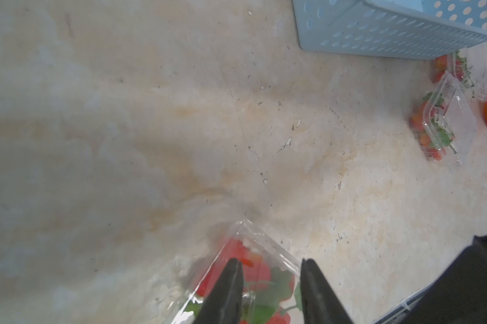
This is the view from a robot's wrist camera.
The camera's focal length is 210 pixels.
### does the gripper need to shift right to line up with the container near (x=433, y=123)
yes

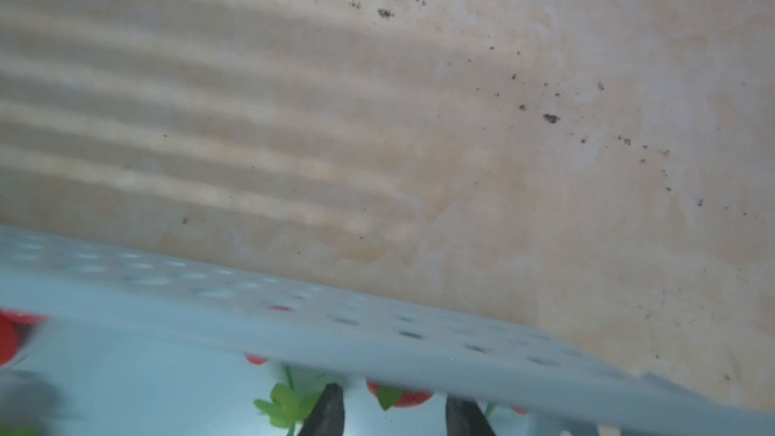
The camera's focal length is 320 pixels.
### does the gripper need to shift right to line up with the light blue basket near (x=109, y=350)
no

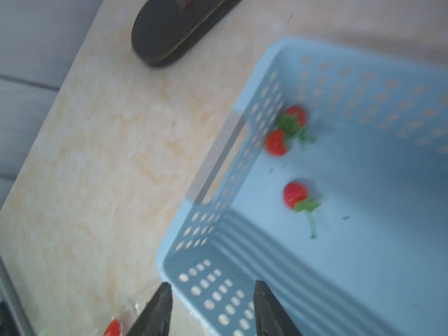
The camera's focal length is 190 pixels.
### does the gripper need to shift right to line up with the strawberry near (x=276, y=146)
yes

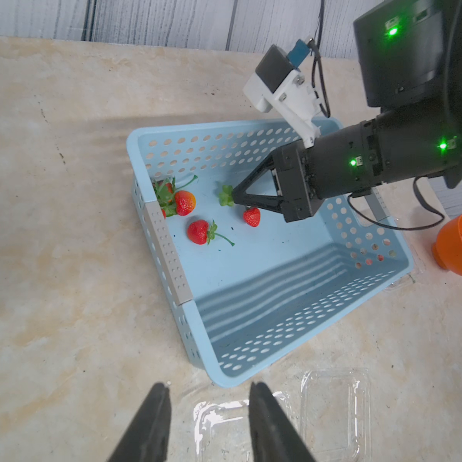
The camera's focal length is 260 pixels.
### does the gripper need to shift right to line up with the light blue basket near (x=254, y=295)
yes

